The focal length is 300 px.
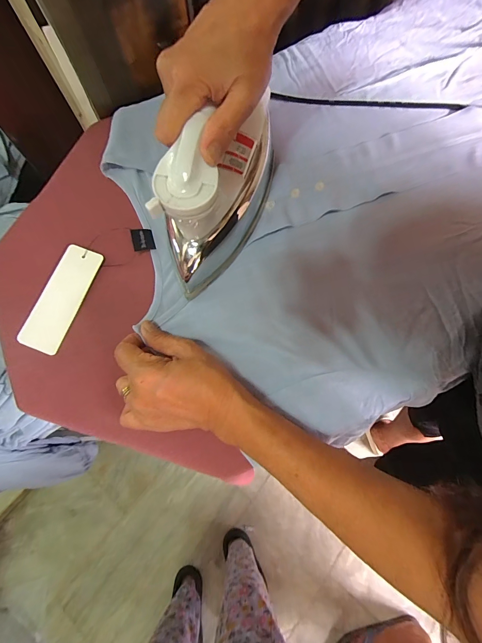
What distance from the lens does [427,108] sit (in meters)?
0.380

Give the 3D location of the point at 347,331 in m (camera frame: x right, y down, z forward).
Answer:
(0.110, 0.010, 0.315)

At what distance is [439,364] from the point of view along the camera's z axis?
0.297 m

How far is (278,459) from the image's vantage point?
24.4 centimetres

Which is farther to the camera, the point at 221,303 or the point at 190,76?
the point at 221,303

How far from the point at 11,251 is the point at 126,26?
328 mm

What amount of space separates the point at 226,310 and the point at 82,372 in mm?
161

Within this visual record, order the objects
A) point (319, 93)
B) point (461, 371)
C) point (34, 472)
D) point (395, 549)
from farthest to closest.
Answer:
point (34, 472)
point (319, 93)
point (461, 371)
point (395, 549)

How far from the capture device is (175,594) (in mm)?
835

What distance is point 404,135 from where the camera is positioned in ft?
1.216

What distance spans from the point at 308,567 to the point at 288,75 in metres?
1.215

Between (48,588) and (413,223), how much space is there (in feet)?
4.449

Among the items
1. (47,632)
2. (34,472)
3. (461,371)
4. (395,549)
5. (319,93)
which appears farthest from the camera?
(47,632)

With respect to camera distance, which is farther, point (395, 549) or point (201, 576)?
point (201, 576)

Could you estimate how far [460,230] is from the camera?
1.090 feet

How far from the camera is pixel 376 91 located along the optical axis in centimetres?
39.0

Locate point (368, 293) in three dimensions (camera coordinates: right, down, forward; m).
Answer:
(0.137, -0.030, 0.326)

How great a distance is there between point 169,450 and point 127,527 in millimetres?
930

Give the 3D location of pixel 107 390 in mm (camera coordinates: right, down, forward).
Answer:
(-135, 69, 306)

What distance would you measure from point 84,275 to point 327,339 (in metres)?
0.273

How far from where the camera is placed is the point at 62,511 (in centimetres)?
101.5

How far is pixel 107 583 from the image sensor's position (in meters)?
0.931

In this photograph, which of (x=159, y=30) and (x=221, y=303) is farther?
(x=159, y=30)
